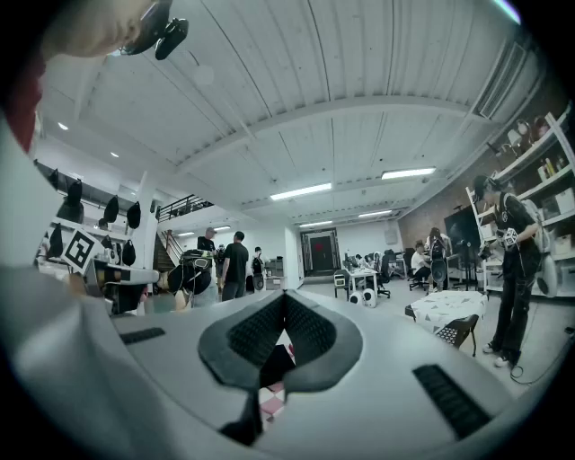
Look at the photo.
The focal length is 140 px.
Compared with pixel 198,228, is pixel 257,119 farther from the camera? Nope
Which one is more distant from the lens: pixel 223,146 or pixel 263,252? Pixel 263,252
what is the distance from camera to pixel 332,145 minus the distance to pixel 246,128 0.63m
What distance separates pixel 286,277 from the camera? 4.12m
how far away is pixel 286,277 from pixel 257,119 4.05m
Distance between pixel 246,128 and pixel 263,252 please 3.85m
